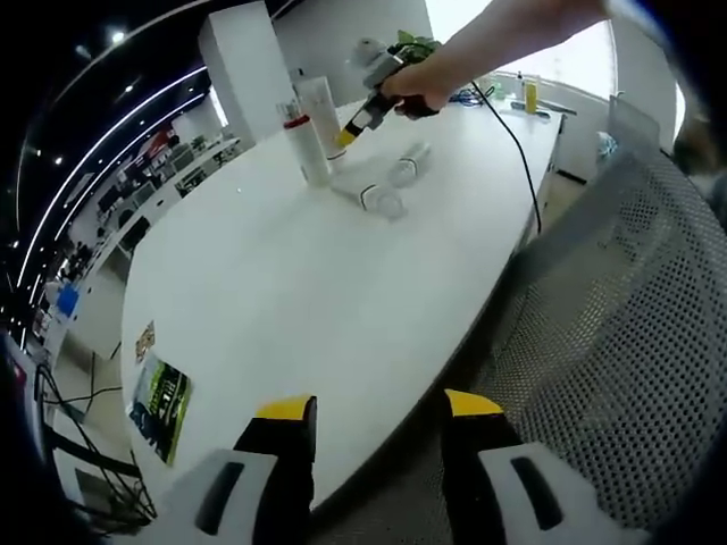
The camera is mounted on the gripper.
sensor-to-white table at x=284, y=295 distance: 23.7 centimeters
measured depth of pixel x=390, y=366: 17.1 centimeters
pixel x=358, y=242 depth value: 26.2 centimeters
